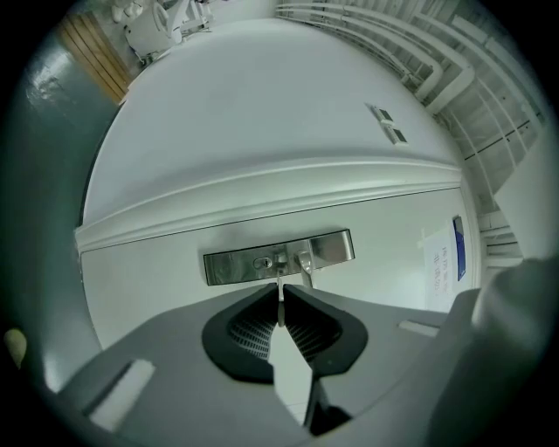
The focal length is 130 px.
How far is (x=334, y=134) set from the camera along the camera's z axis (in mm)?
328

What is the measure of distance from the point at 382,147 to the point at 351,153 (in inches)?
5.62

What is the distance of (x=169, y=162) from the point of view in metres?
0.290

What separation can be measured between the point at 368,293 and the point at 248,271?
289 mm

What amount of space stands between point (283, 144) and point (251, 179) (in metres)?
0.128

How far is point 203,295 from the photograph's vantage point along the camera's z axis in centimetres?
24.7

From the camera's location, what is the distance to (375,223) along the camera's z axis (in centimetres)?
29.4

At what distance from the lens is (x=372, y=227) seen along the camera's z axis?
0.292 meters

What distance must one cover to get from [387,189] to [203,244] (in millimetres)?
505

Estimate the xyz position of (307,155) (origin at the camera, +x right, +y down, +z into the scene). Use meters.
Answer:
(0.068, -0.162, 0.304)

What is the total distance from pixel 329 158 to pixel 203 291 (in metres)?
0.438

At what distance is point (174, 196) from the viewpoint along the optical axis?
268 millimetres

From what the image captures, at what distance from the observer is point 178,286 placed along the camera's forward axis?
0.805 feet

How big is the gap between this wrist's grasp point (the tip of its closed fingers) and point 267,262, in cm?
16.1

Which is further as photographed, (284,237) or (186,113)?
(186,113)

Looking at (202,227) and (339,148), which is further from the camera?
(339,148)

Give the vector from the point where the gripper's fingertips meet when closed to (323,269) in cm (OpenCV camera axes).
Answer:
(8.6, 5.4, 16.2)

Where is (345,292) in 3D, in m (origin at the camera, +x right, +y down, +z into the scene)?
(0.149, 0.166, 0.263)

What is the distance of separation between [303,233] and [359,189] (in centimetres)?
19.1

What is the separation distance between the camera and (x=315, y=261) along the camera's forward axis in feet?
0.886

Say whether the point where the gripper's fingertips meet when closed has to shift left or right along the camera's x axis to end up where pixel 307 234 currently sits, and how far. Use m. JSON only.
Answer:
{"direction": "right", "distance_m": 0.049}

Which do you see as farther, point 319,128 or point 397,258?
point 319,128

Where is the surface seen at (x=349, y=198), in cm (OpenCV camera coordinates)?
(17.1, -5.5, 30.1)

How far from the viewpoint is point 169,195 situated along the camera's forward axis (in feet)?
0.876

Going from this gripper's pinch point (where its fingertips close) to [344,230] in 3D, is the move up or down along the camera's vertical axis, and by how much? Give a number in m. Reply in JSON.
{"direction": "up", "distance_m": 0.032}
